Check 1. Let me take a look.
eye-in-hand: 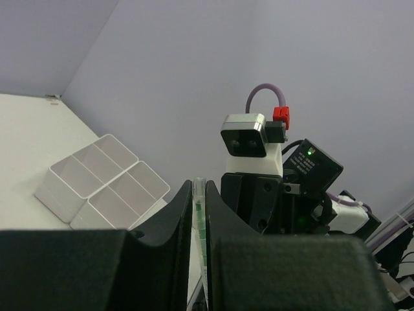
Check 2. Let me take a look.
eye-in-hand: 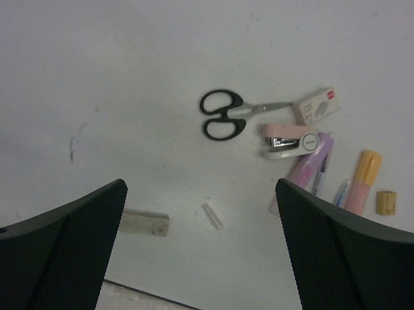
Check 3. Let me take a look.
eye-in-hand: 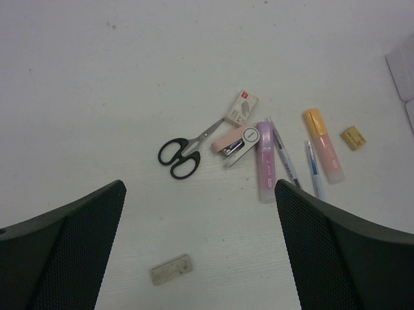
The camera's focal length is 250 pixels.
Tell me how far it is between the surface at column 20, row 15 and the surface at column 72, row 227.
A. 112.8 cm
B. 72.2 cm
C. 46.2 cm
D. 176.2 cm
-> C
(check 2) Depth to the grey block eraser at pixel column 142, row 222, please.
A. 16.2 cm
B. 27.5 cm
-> B
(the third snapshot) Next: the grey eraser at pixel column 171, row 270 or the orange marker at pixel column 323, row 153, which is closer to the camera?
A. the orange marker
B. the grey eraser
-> B
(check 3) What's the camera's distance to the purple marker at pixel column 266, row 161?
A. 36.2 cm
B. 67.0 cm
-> A
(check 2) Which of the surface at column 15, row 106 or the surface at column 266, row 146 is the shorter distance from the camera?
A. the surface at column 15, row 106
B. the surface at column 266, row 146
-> A
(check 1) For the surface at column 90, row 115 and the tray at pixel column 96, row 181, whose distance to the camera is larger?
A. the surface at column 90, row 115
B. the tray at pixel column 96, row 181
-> A
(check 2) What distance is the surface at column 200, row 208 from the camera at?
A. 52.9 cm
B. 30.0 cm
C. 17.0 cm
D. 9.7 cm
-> B
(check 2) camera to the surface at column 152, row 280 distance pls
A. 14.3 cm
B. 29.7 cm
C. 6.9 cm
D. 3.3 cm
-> B
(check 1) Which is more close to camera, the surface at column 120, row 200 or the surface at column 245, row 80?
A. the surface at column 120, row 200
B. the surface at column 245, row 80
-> A
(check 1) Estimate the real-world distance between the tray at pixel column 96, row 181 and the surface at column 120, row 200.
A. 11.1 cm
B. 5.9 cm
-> B
